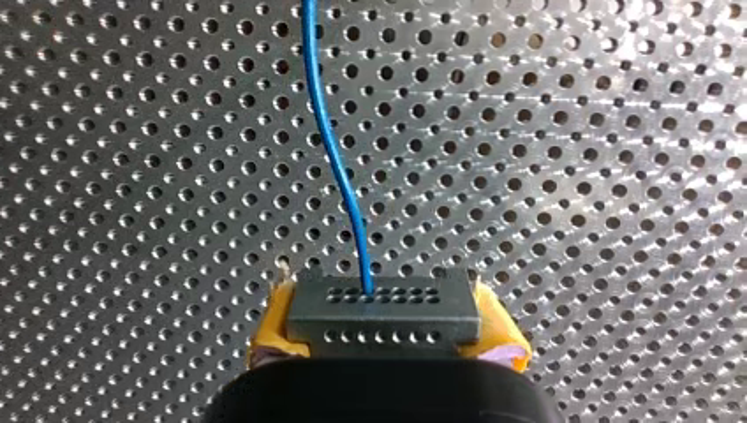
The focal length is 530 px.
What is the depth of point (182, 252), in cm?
34.4
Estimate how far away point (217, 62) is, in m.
0.310
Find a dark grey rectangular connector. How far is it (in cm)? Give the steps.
Pixel: (411, 321)
Edges: (289, 313), (478, 313)
Span in the image = 478 − 289 = 189 px
Actual span ≈ 4.1 cm
Distance = focal length × actual span ÷ span in the image = 530 × 4.1 ÷ 189 = 11.5 cm
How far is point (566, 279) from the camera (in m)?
0.334
